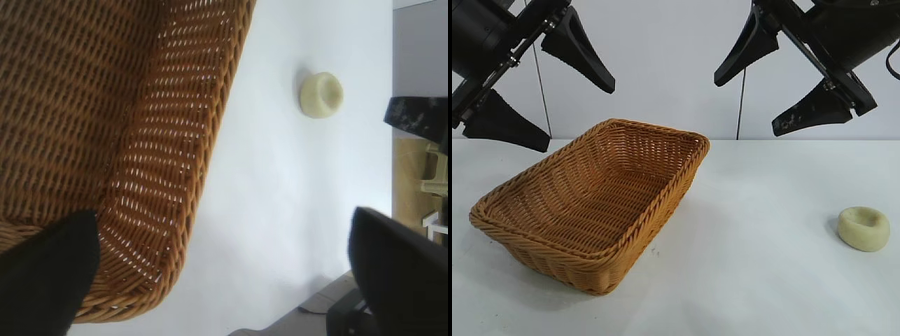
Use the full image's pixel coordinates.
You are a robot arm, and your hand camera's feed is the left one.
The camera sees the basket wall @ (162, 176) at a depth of twenty-seven centimetres.
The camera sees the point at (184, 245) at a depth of twenty-four centimetres.
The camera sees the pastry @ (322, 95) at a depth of forty-six centimetres.
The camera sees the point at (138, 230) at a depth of twenty-six centimetres.
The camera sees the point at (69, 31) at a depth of twenty-six centimetres.
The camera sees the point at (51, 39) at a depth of twenty-five centimetres.
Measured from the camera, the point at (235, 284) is forty-two centimetres away.
